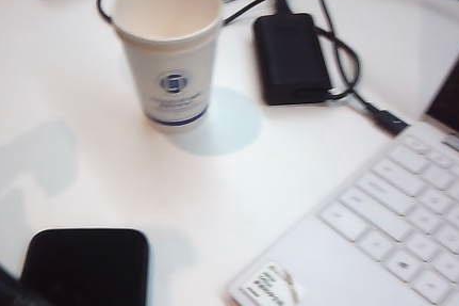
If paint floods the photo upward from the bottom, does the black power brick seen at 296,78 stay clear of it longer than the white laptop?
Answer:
yes
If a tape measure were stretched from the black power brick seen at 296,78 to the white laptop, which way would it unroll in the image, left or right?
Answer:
right
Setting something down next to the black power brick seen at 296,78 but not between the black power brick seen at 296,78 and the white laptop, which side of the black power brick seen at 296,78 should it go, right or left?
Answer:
left
